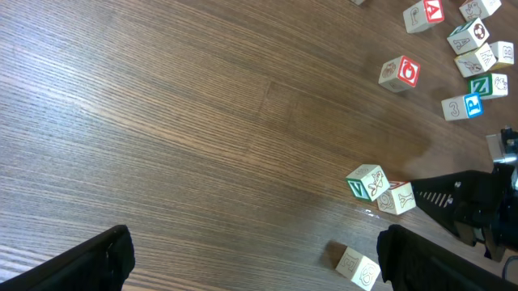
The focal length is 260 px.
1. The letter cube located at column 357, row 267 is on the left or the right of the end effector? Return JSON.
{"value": "right"}
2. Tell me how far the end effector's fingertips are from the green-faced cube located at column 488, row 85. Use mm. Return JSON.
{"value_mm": 424}
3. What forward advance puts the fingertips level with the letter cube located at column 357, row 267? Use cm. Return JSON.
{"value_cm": 12.2}
